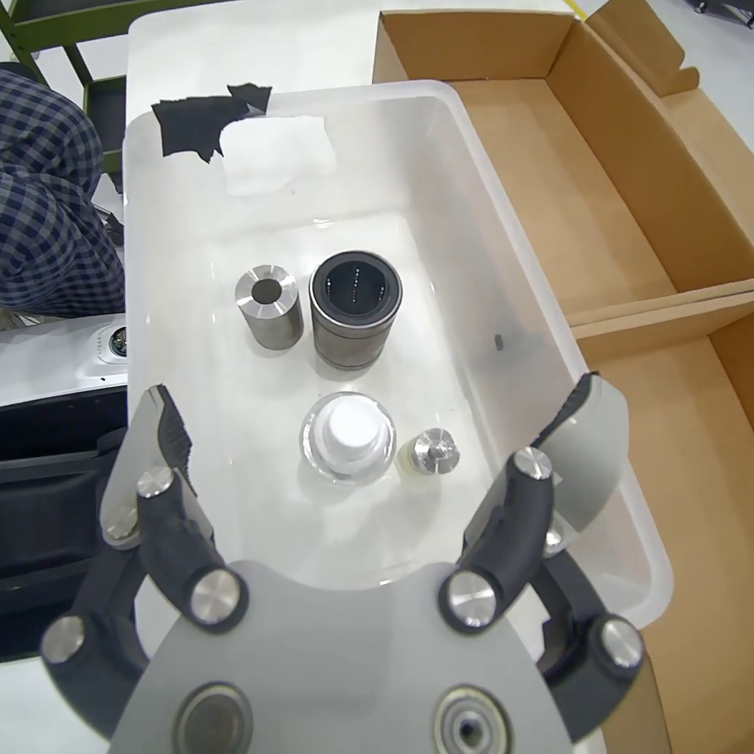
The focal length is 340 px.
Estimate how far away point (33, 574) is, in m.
0.428
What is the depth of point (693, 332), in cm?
24.0
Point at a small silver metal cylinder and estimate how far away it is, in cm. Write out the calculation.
Location: (267, 291)
Edge pixels: (259, 265), (280, 350)
Apparent size = √((280 − 259)² + (350 − 265)²) = 88 px
True size ≈ 5.9 cm
Distance from the camera = focal length × true size / apparent size = 340 × 5.9 / 88 = 22.8 cm
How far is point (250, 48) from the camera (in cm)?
36.4
